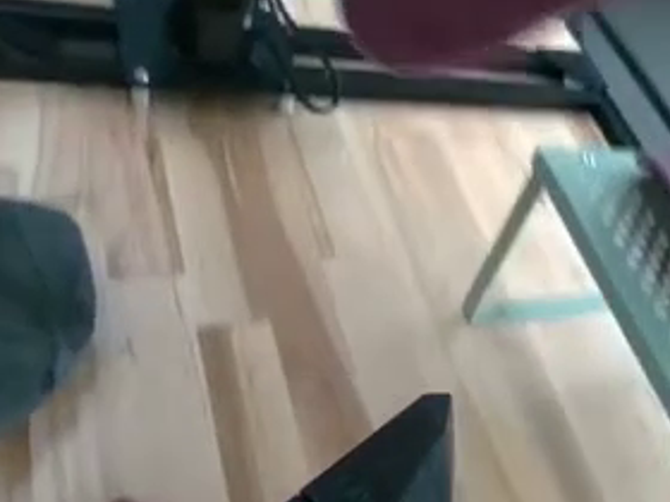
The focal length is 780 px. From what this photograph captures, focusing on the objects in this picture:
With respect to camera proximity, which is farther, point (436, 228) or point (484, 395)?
point (436, 228)

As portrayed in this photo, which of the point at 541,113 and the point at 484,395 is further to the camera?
the point at 541,113

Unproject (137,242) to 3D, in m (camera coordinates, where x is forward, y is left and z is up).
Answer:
(0.523, 0.120, 0.005)

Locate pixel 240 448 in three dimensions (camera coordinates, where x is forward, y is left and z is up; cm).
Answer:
(44.0, 5.0, -10.9)

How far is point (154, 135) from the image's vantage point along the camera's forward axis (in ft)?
1.939

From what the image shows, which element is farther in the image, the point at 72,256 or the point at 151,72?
the point at 151,72

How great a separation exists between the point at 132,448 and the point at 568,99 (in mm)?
516

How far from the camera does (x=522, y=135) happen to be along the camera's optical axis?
2.299ft

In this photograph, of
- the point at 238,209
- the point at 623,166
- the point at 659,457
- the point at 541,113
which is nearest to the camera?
the point at 623,166

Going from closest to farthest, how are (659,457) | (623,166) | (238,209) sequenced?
(623,166), (659,457), (238,209)

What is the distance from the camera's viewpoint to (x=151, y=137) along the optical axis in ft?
1.931

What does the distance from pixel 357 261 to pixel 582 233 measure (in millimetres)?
194

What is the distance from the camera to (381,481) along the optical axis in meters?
0.076

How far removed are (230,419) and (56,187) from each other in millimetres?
198

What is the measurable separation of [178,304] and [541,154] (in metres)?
0.236

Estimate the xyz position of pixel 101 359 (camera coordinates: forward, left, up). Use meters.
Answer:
(0.462, 0.125, -0.061)

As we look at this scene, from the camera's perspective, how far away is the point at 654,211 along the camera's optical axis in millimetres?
418

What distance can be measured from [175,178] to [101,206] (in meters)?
0.054

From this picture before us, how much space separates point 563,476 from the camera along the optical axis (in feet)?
1.528

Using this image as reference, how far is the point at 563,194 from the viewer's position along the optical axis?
0.412m

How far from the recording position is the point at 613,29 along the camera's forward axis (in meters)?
2.774

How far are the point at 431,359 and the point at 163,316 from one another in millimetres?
166

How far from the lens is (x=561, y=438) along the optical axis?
48.5 cm
